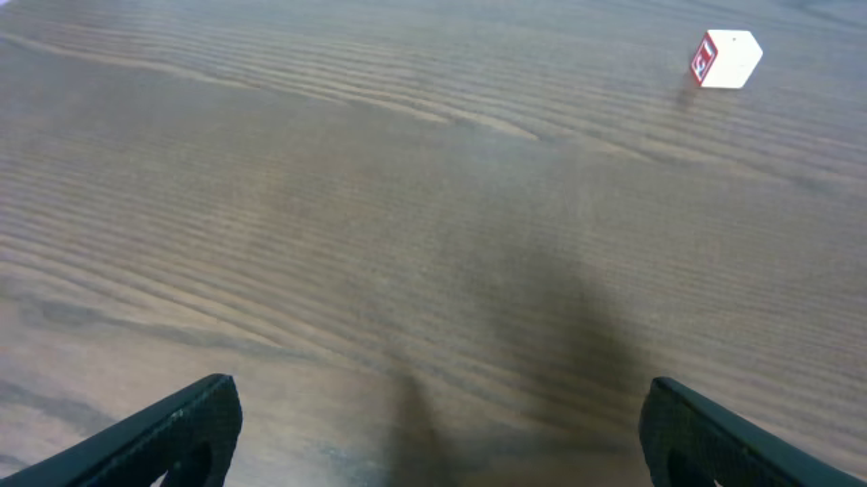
The block is located 0.34 m from the end effector's fingertips.
